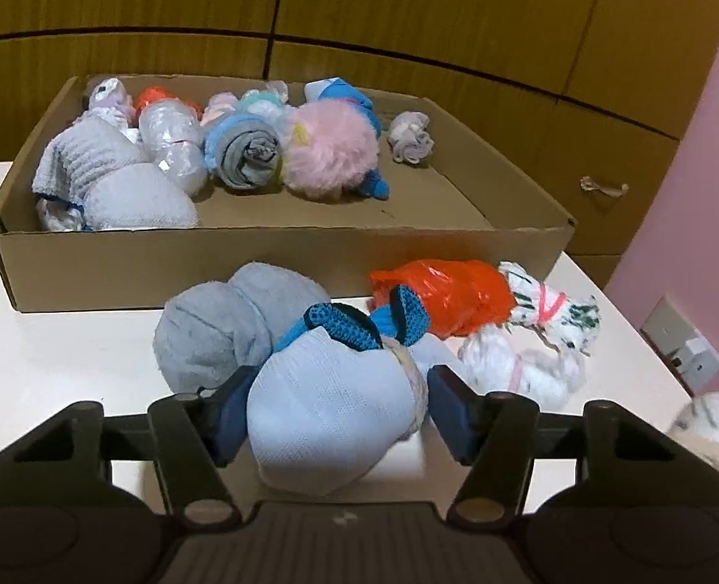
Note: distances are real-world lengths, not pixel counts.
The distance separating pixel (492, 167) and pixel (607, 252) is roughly 49.4 centimetres.
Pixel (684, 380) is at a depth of 59.0 centimetres.
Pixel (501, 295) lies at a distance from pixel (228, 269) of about 12.7 centimetres.
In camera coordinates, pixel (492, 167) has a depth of 31.9 centimetres.
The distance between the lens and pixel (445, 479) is 16.1 centimetres.
